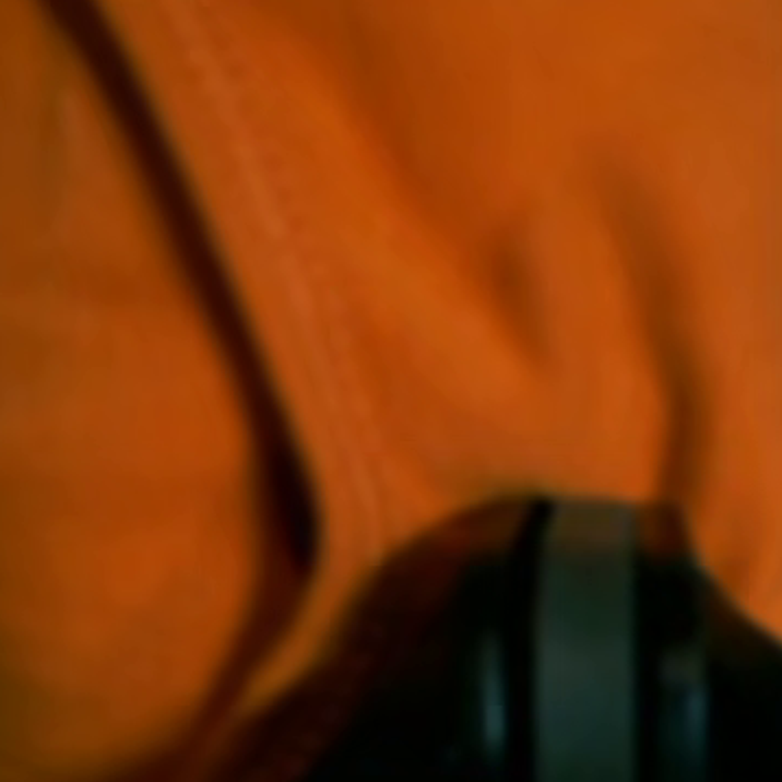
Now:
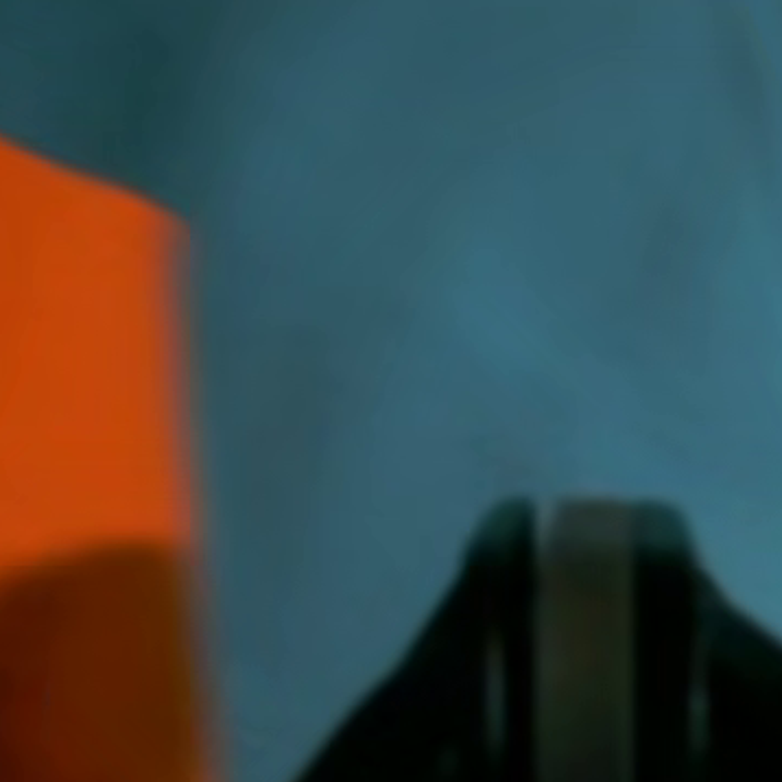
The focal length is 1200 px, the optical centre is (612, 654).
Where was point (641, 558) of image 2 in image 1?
on the gripper
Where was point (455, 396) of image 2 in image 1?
out of view
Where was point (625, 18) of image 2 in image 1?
out of view
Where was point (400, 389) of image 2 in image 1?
out of view
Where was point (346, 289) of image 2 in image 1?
out of view
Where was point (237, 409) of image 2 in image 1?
out of view
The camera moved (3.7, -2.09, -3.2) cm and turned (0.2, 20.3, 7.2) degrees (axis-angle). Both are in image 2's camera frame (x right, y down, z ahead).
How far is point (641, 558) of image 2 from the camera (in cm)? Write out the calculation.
Match in image 1: it moves with the camera, so can't triangulate
Depth by eye: about 9.2 cm
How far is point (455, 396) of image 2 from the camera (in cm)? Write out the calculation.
Match in image 1: out of view, so can't triangulate
Depth by eye: about 18.0 cm
